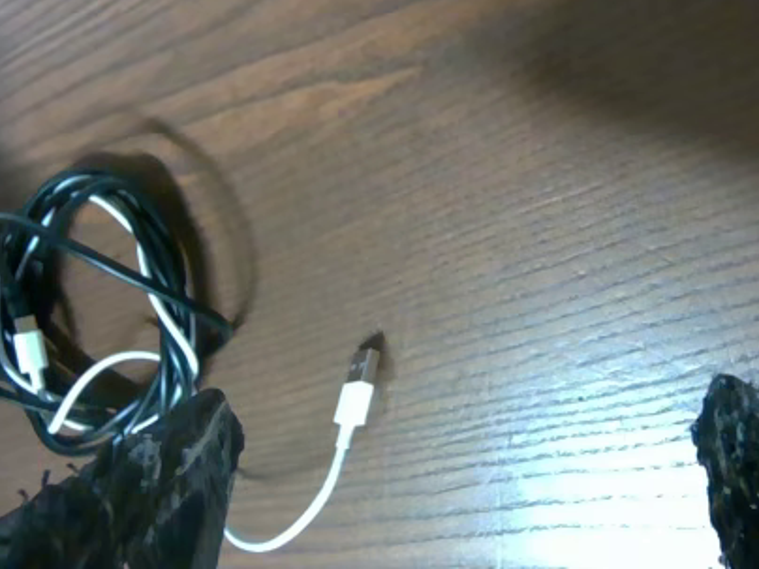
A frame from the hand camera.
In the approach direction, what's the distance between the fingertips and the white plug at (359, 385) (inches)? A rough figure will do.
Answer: Still 4in.
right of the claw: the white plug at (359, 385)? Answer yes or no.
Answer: no
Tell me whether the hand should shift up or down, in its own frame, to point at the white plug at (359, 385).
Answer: The gripper should go down.
